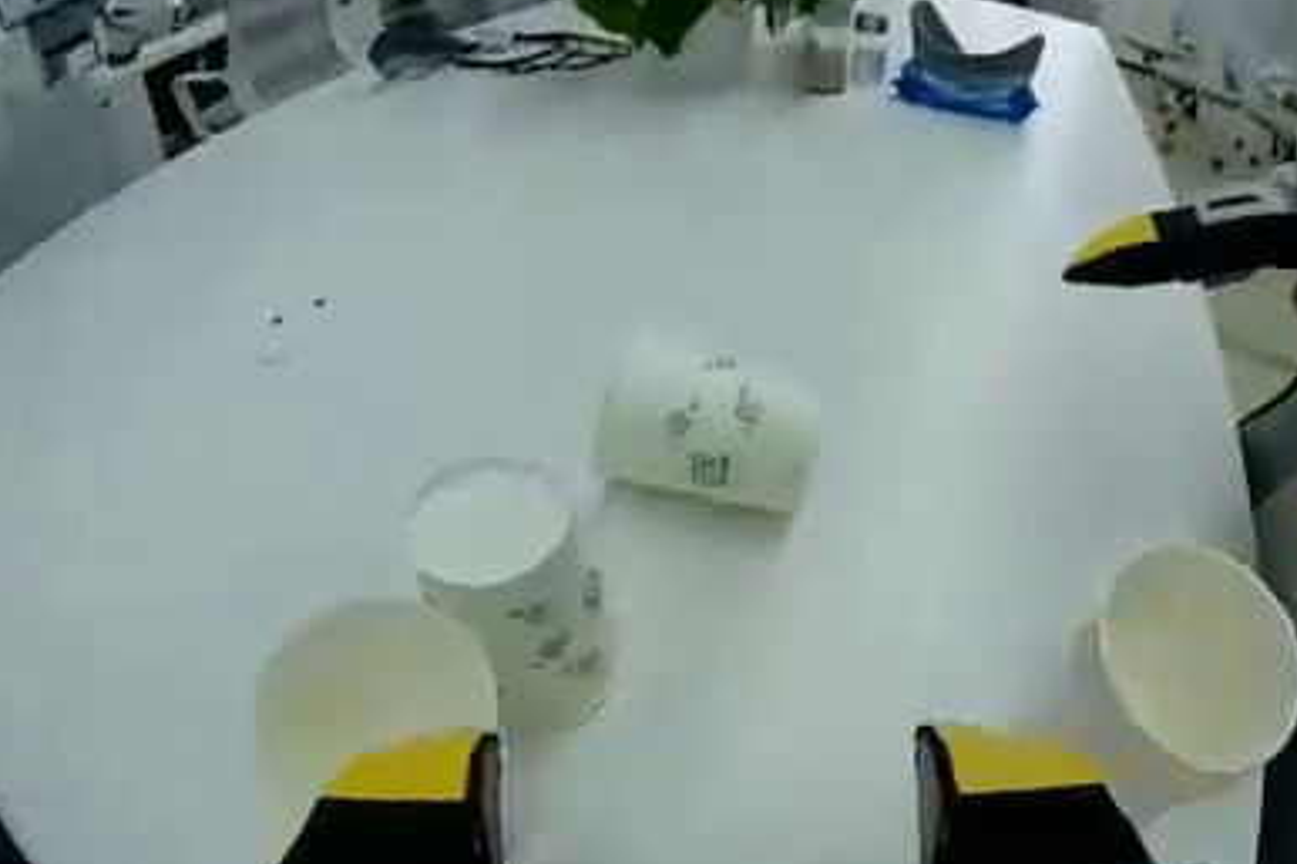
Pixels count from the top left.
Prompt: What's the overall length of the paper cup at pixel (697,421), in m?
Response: Around 0.087 m long.

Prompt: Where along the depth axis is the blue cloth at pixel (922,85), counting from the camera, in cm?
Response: Looks like 76.5 cm.

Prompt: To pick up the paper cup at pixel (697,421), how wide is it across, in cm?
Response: Somewhere near 5.6 cm.

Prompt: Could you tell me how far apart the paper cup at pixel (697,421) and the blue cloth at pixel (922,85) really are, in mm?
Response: My estimate is 673 mm.

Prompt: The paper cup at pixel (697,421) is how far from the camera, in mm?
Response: 282 mm from the camera.

